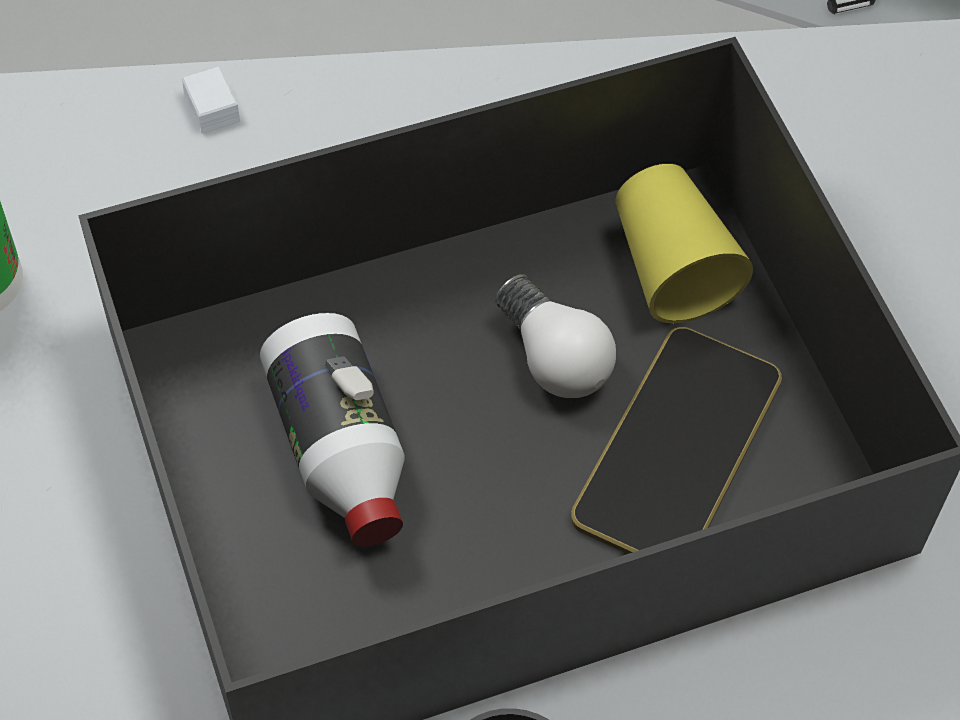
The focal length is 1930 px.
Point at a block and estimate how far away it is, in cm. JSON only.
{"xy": [210, 99], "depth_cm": 124.9}
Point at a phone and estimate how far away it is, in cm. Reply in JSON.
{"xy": [676, 443], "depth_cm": 112.7}
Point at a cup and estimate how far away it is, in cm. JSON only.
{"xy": [677, 242], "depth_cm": 113.6}
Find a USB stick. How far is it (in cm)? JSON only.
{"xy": [349, 378], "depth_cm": 107.5}
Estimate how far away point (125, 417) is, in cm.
114.4
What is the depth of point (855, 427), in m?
1.134
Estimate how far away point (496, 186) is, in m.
1.185
